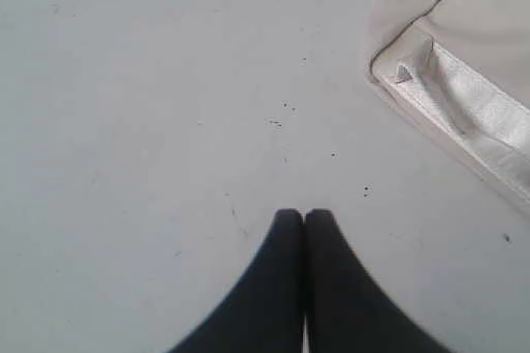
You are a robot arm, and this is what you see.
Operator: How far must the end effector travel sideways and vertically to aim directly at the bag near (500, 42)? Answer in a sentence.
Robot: Relative to where the gripper currently aims, the bag near (500, 42) lies 4.0 in to the right and 0.5 in up.
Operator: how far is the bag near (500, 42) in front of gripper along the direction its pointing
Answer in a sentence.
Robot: The forward distance from the fingertips along the gripper's axis to the bag near (500, 42) is 6.3 in.
